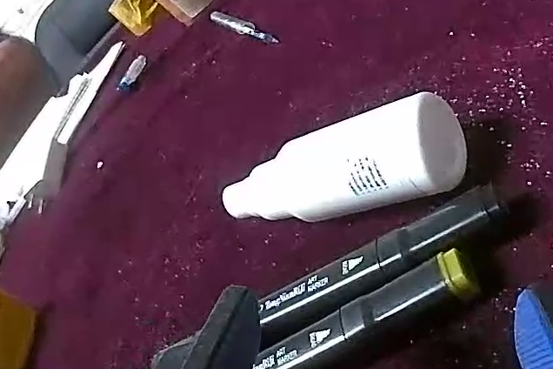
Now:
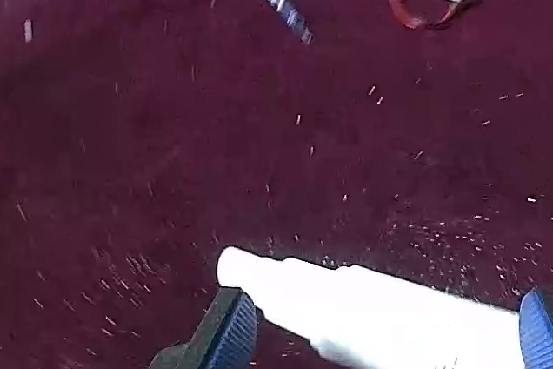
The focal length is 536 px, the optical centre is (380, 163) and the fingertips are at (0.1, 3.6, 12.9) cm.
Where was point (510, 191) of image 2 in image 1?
[435, 39]
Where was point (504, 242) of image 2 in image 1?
[436, 72]
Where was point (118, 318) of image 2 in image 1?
[186, 291]
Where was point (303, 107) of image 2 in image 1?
[280, 84]
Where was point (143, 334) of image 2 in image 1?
[201, 290]
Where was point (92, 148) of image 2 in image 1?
[153, 203]
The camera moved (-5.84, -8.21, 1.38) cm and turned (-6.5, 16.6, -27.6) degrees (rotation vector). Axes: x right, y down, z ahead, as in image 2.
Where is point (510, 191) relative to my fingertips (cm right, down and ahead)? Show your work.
Match in image 1: (435, 39)
Lens distortion: small
Without the rotation = (435, 39) rotated by (6.5, -16.6, 27.6) degrees = (352, -21)
Disparity in y = -21 - 191 = -212 px
Pixels from centre = -21 - 163 = -184 px
Depth = (focal length * move down - pixels from centre * move ahead) / disparity = (536 * (-8.21) - (-184) * 1.38) / (-212) = (-4400.56 - (-253.92)) / (-212) = -4146.64 / (-212) = 19.6 cm
Right of the camera = (x - centre x) * depth / focal length = (510 - 380) * 19.6 / 536 = 4.8 cm
Down from the camera = (y - centre y) * depth / focal length = (191 - 163) * 19.6 / 536 = 1.0 cm
From the fingertips = (right, down, depth) - fingertips = (4.8, 1.0, 19.6) - (0.1, 3.6, 12.9) = (4.7, -2.6, 6.7) cm
If I closed now, would that point be between the fingertips? no
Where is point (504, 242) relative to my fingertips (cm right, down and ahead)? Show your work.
Match in image 1: (436, 72)
Lens distortion: small
Without the rotation = (436, 72) rotated by (6.5, -16.6, 27.6) degrees = (337, 10)
Disparity in y = 10 - 242 = -232 px
Pixels from centre = 10 - 163 = -153 px
Depth = (focal length * move down - pixels from centre * move ahead) / disparity = (536 * (-8.21) - (-153) * 1.38) / (-232) = (-4400.56 - (-211.14)) / (-232) = -4189.42 / (-232) = 18.1 cm
Right of the camera = (x - centre x) * depth / focal length = (504 - 380) * 18.1 / 536 = 4.2 cm
Down from the camera = (y - centre y) * depth / focal length = (242 - 163) * 18.1 / 536 = 2.7 cm
From the fingertips = (right, down, depth) - fingertips = (4.2, 2.7, 18.1) - (0.1, 3.6, 12.9) = (4.1, -0.9, 5.2) cm
If I closed now, would that point be between the fingertips? no
